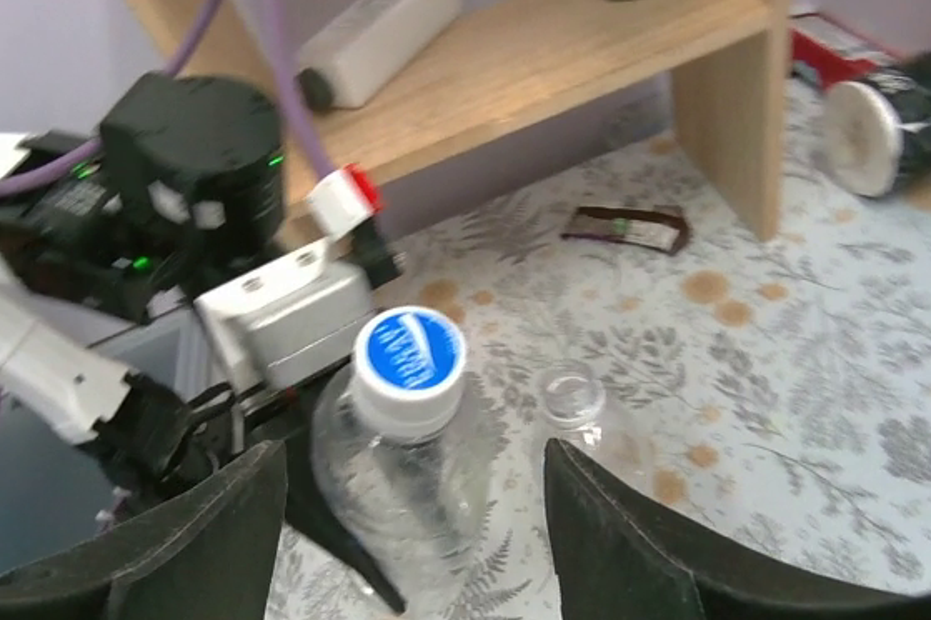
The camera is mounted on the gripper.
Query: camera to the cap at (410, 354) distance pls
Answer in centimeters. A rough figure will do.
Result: Roughly 17 cm.
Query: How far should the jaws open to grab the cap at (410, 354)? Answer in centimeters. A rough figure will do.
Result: Roughly 3 cm.
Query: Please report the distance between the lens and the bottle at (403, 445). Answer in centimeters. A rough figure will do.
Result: Roughly 19 cm.
